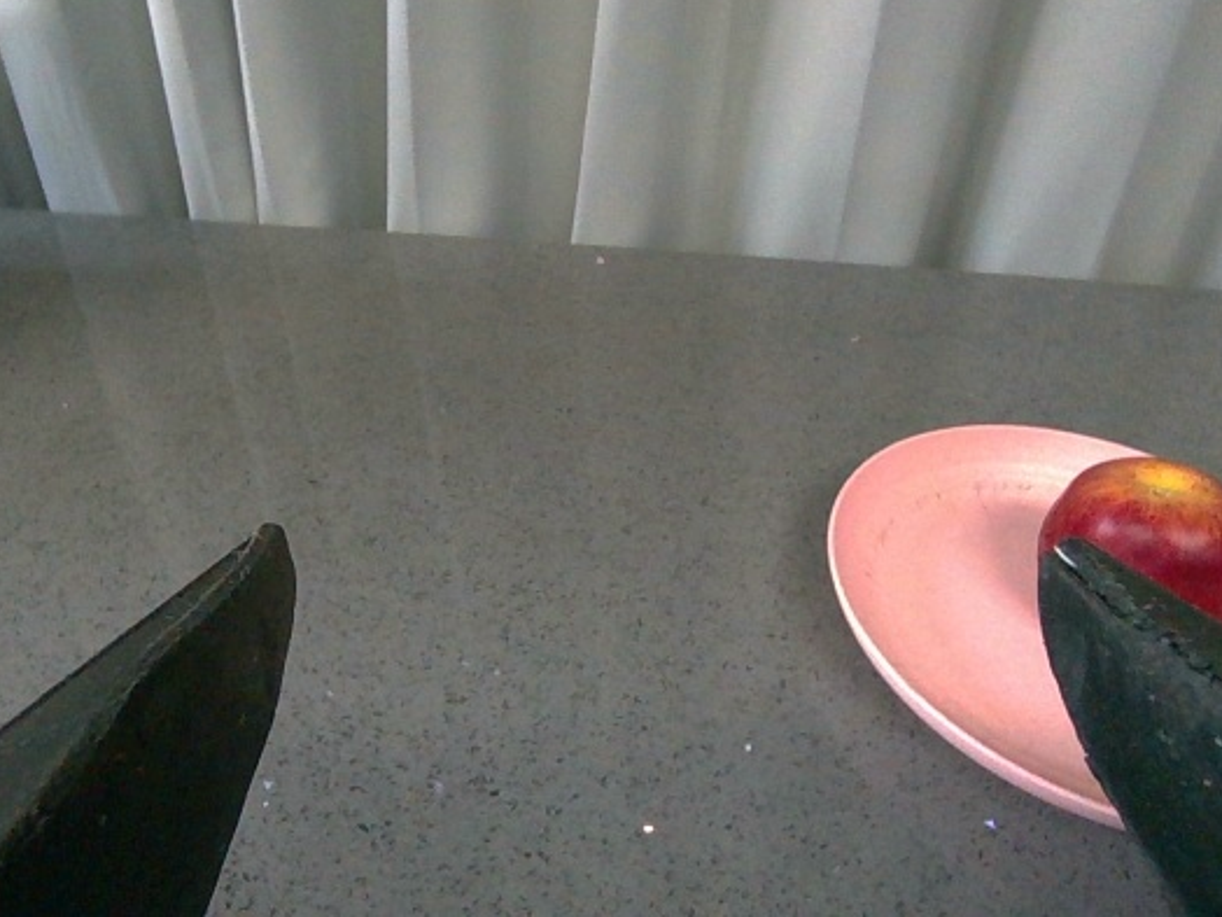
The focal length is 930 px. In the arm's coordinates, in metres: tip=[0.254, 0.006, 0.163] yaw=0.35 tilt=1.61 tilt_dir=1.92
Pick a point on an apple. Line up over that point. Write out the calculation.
Apple: pixel (1157, 514)
Going straight down, the gripper lands: below the image
Error right in the image ≈ 0.223 m
Error up in the image ≈ 0.209 m
Image right, in the arm's axes = (cos(yaw), sin(yaw)) = (cos(0.35), sin(0.35)) = (0.939, 0.343)
Image up, in the arm's axes = (-sin(yaw), cos(yaw)) = (-0.343, 0.939)
Move = error right × image right + error up × image up = 0.223 × (0.939, 0.343) + 0.209 × (-0.343, 0.939) = (0.138, 0.273) m
Goal = tip + move = (0.254, 0.006) + (0.138, 0.273) = (0.392, 0.279) m
Length of the move = √(0.138² + 0.273²) = 0.306 m
Lined up already (within 0.02 m)? 0.306 ≥ 0.02, so no
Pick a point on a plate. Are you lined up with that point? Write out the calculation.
Plate: pixel (933, 526)
Going straight down, the gripper lands: below the image
Error right in the image ≈ 0.177 m
Error up in the image ≈ 0.286 m
Image right, in the arm's axes = (cos(yaw), sin(yaw)) = (cos(0.35), sin(0.35)) = (0.939, 0.343)
Image up, in the arm's axes = (-sin(yaw), cos(yaw)) = (-0.343, 0.939)
Move = error right × image right + error up × image up = 0.177 × (0.939, 0.343) + 0.286 × (-0.343, 0.939) = (0.068, 0.329) m
Goal = tip + move = (0.254, 0.006) + (0.068, 0.329) = (0.322, 0.335) m
Length of the move = √(0.068² + 0.329²) = 0.336 m
Lined up (within 0.02 m)? 0.336 ≥ 0.02, so no
